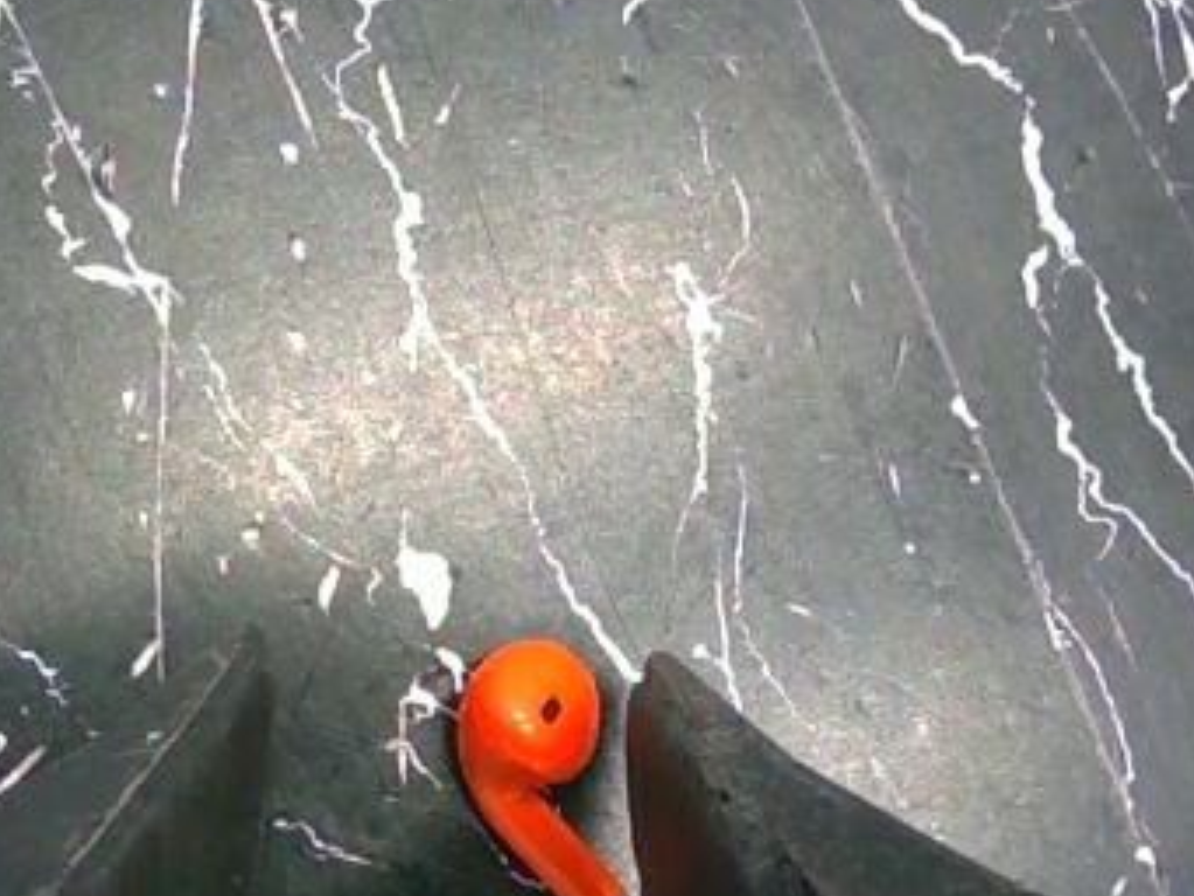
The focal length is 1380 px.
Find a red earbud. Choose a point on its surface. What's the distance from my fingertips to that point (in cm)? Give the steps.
Where the fingertips would meet: at (440, 688), depth ≈ 14.9 cm
Red earbud: at (533, 698), depth ≈ 14.5 cm
Forward = object depth − fingertip depth = 14.5 − 14.9 = -0.4 cm
Right of the fingertips ≈ 1.0 cm
Down from the fingertips ≈ 0.1 cm
Distance = √(forward² + right² + down²) = √((-0.4)² + 1.0² + 0.1²) = 1.1 cm
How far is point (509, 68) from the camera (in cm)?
16.1
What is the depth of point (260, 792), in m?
0.146
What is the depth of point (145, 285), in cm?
15.3
